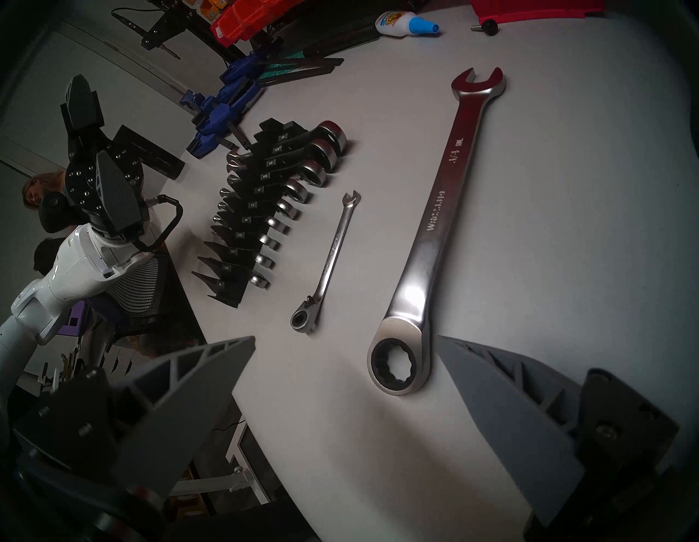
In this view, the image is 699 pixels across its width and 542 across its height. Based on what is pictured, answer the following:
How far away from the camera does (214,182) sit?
474mm

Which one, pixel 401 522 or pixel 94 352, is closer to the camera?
pixel 401 522

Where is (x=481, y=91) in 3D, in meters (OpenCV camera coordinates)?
(0.098, -0.127, 0.170)

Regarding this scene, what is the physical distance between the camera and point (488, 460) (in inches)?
4.24

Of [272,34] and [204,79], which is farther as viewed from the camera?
[204,79]

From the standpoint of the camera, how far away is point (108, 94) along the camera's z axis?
1.494 m

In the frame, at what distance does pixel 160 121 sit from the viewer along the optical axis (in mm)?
1819

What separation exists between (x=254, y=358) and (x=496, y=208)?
22.2 centimetres

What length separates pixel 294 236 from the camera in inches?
10.16

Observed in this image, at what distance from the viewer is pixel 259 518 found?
1.307ft

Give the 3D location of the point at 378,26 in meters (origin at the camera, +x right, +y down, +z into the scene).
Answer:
(0.042, -0.303, 0.288)

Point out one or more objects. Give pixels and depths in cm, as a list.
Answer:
- black case (242,234): 27.6 cm

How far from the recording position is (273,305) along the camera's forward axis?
0.792 ft

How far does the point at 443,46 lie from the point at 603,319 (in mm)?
274

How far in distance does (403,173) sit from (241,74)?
0.605 m

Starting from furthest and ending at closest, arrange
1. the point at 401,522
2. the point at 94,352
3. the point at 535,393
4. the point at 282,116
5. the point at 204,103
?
the point at 94,352
the point at 204,103
the point at 282,116
the point at 401,522
the point at 535,393

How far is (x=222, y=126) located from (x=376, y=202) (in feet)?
1.551

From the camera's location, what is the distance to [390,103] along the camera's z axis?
242mm
